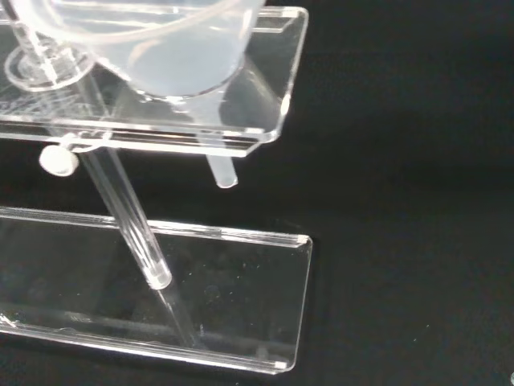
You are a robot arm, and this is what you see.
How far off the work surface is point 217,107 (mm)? 184
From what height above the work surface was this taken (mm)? 292
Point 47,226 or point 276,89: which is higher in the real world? point 276,89
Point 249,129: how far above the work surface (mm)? 184
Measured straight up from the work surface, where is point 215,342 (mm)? 0
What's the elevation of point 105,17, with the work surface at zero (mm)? 195
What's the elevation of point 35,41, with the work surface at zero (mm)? 192
